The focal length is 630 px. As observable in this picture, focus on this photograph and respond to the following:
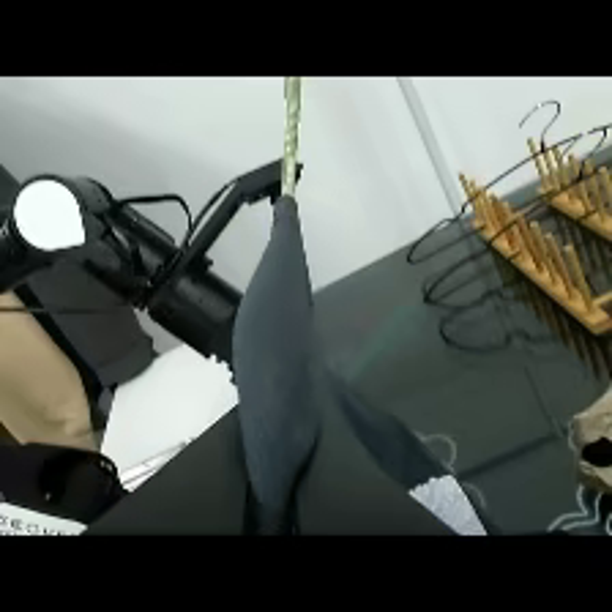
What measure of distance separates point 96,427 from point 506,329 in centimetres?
81.3

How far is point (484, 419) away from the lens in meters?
0.664

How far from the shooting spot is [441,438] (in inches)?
26.49

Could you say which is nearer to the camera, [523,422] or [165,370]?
[523,422]

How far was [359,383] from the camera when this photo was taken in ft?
2.816

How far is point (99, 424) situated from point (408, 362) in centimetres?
68.2

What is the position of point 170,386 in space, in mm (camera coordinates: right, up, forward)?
(-166, -84, 1090)

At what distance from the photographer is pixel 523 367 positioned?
70.5cm

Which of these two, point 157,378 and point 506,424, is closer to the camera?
point 506,424

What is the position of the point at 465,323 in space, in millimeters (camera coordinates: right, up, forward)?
(269, 20, 843)

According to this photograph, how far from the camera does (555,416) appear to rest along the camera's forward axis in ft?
2.026

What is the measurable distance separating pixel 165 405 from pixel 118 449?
104mm

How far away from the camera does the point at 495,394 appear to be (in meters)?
0.691

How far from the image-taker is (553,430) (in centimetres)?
60.4

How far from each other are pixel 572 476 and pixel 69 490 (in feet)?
1.509

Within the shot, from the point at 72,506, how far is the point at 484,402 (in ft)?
1.453

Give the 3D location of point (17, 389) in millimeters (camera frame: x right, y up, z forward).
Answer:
(-474, -97, 1198)

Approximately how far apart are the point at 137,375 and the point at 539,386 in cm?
77.5

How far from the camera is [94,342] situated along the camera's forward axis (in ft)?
4.055

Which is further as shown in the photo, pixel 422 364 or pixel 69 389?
pixel 69 389

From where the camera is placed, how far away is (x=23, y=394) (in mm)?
1201
